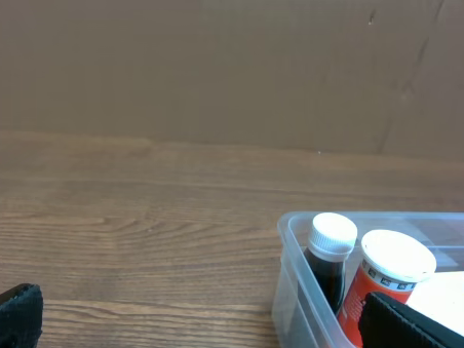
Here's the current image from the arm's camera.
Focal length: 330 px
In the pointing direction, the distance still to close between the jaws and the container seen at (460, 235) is 16 cm.
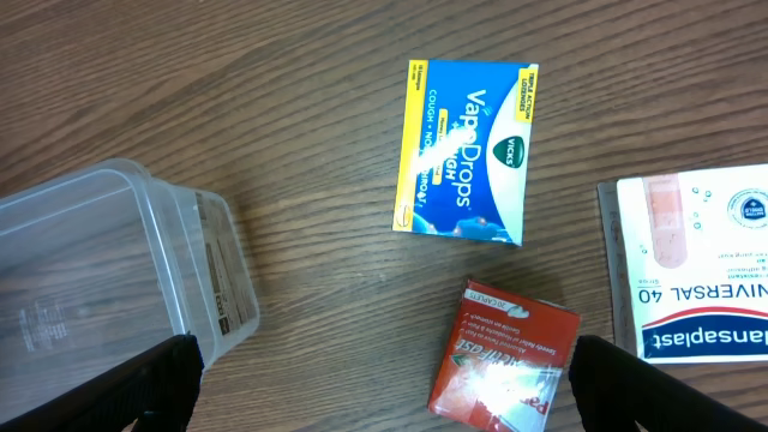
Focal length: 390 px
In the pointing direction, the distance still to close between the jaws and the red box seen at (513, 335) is 11 cm.
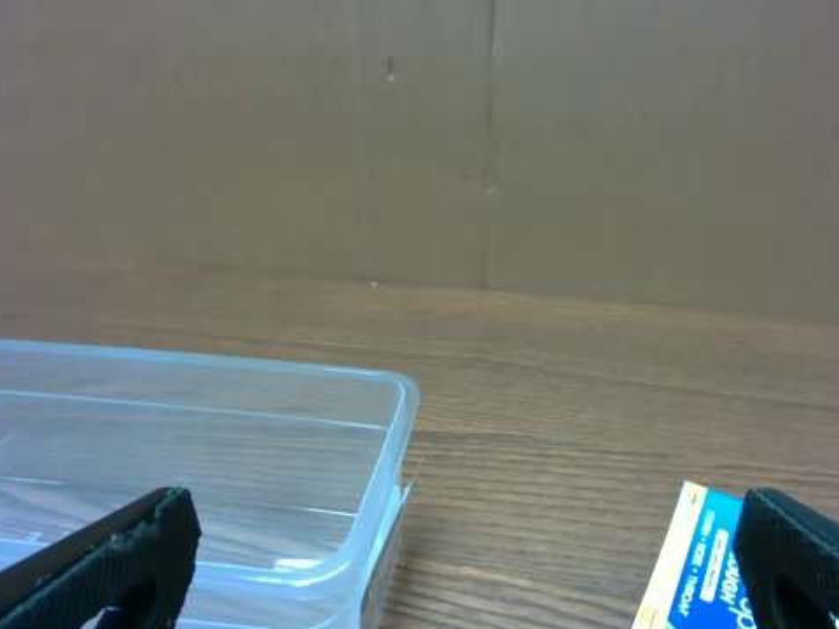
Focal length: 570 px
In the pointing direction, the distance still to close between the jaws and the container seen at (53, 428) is 21 cm.
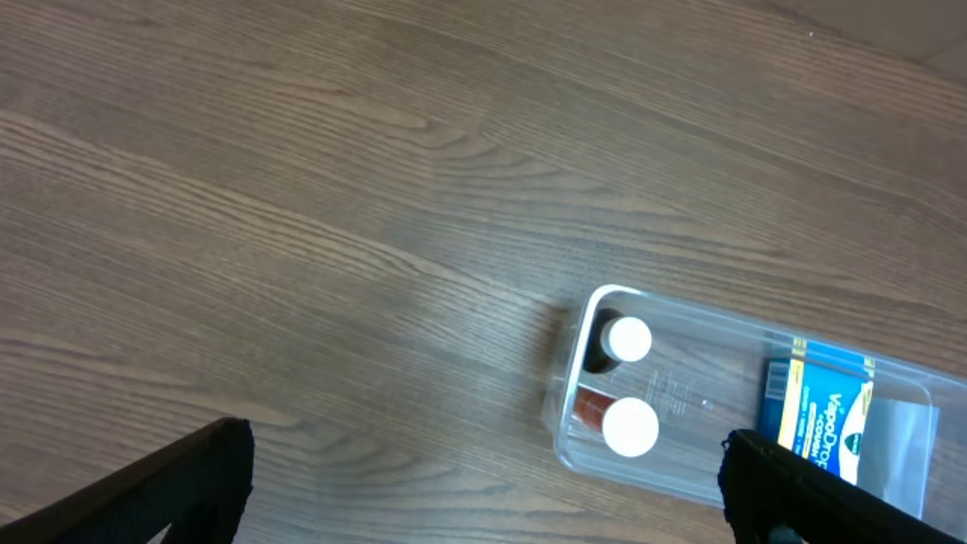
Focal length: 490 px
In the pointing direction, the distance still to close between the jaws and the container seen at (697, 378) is 29 cm.
